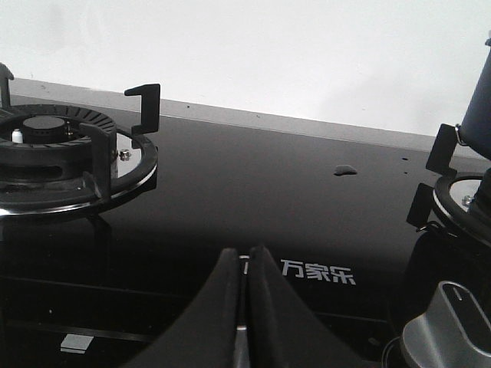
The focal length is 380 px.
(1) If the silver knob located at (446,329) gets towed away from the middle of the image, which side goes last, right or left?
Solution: left
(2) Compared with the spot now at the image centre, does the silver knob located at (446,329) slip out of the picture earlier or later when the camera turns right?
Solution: later
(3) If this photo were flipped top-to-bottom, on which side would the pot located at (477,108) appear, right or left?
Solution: right
